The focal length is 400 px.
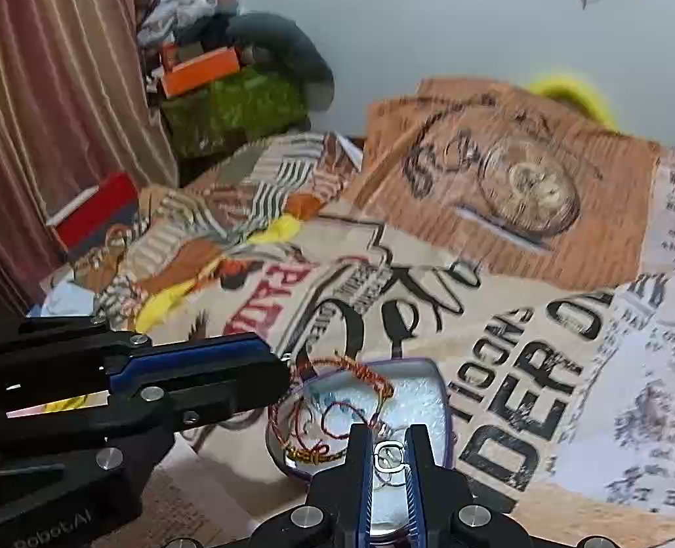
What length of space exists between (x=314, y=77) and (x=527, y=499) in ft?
5.42

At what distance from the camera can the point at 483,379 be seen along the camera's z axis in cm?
22.4

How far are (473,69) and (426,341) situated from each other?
1.24 m

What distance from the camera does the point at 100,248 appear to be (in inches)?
34.36

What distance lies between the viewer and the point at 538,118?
48.3cm

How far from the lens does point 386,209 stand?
1.523 feet

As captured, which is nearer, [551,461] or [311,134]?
[551,461]

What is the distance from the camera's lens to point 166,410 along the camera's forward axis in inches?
3.99

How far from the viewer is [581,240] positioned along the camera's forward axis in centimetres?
40.1

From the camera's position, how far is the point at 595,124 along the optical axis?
20.46 inches

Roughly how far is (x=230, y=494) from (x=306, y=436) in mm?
60

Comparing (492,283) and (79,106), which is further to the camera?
(79,106)

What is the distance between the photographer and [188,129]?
1.52 metres

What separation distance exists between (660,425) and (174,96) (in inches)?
62.64

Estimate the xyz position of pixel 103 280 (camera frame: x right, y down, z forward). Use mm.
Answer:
(-478, -5, 734)

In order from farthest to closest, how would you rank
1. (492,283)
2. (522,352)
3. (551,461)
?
(492,283) > (522,352) > (551,461)

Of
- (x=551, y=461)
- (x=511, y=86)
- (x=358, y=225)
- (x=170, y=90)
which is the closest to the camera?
(x=551, y=461)

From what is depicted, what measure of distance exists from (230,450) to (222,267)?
174mm

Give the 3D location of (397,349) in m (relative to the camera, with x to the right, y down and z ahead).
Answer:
(0.038, 0.047, 0.248)

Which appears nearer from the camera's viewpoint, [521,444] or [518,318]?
[521,444]

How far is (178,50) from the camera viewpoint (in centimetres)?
128.5

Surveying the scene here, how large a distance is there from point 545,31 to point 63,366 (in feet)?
4.37

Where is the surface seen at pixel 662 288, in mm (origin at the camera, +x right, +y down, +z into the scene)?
(252, 1, 243)
